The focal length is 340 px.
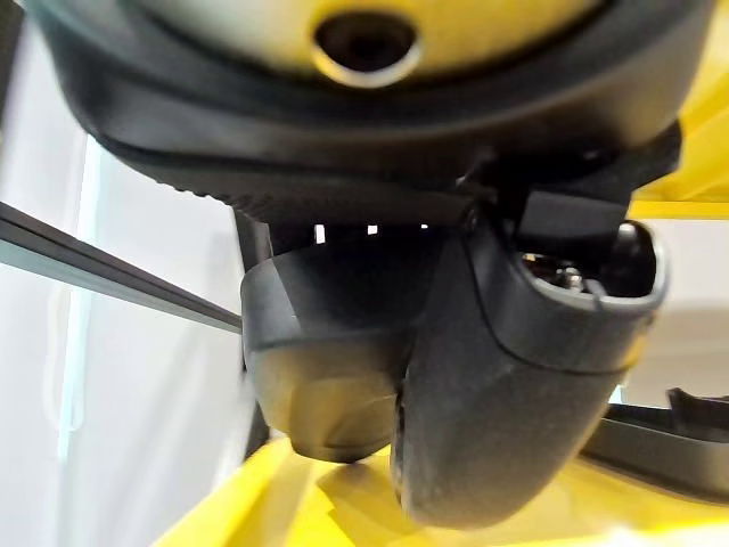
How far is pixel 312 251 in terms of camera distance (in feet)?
0.311

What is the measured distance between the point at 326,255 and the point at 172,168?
0.041 meters

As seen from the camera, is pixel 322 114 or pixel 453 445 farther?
pixel 453 445

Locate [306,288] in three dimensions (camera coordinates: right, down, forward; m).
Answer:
(-0.020, 0.000, 0.093)

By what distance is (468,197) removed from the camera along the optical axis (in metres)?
0.067

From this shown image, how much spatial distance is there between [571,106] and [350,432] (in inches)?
4.49

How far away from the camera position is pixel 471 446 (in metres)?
0.079

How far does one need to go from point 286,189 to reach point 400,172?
0.021 meters

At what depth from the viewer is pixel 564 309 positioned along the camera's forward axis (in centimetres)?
6.1

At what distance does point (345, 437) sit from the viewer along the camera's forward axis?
0.127 metres

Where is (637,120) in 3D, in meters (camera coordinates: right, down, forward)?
(0.041, -0.027, 0.055)

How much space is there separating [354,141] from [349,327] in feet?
0.151

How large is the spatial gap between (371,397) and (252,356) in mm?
37

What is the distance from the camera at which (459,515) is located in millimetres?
96

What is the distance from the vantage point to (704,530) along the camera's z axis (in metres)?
0.128

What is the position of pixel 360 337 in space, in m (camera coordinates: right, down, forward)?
(-0.005, 0.013, 0.087)

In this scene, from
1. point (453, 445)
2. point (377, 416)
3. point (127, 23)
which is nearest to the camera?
point (127, 23)

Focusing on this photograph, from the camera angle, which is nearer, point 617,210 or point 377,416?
point 617,210

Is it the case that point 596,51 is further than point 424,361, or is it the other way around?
point 424,361

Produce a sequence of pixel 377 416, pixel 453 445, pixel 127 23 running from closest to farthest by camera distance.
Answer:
1. pixel 127 23
2. pixel 453 445
3. pixel 377 416

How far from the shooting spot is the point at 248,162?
0.062 metres

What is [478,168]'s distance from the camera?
0.204 ft

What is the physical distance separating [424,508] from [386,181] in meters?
0.092
